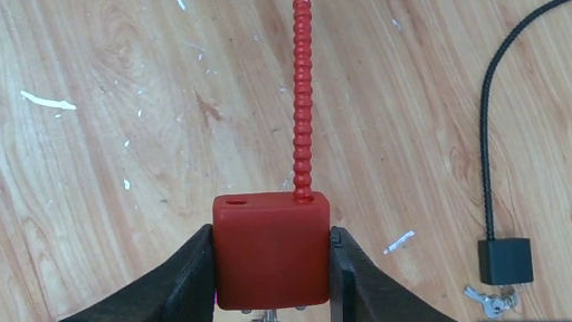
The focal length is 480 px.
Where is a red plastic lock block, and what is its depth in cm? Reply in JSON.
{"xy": [269, 229], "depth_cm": 13.0}
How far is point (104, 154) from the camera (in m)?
0.307
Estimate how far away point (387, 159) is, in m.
0.340
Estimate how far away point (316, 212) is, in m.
0.130
